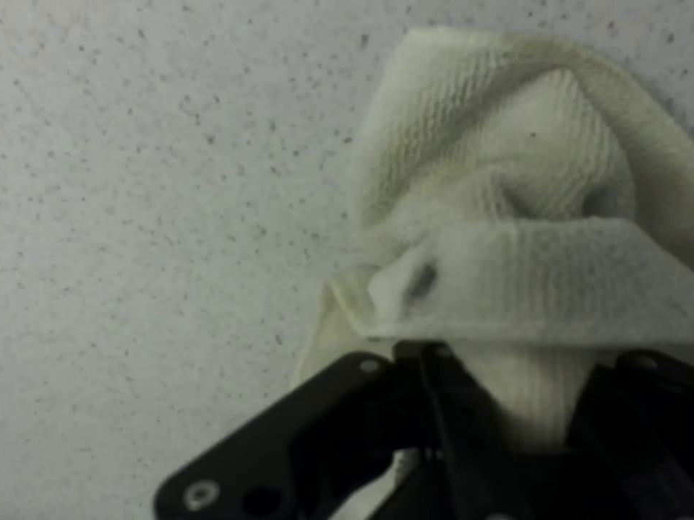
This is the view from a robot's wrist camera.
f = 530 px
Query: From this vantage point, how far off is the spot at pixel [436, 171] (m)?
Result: 0.150
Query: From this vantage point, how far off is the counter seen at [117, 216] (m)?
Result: 0.184
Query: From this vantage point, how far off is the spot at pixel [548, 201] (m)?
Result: 0.135
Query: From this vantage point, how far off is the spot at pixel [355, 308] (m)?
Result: 0.164
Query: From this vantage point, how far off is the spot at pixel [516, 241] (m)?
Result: 0.119
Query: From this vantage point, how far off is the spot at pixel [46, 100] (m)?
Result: 0.168
